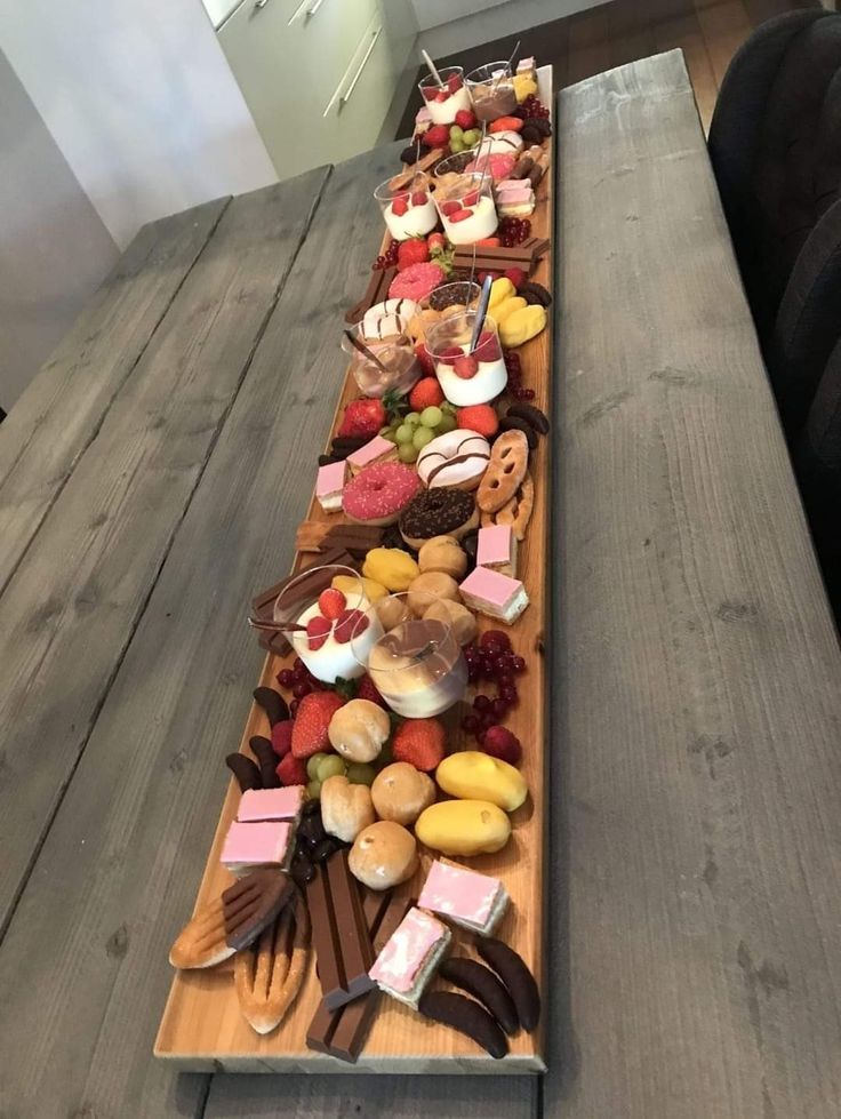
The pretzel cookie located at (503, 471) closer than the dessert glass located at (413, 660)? no
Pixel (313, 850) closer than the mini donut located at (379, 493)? yes
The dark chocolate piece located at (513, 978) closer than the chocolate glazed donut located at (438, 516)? yes
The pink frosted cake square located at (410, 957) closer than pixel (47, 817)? yes
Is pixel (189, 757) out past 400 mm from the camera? yes
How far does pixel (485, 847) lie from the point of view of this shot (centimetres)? ~71.6 cm
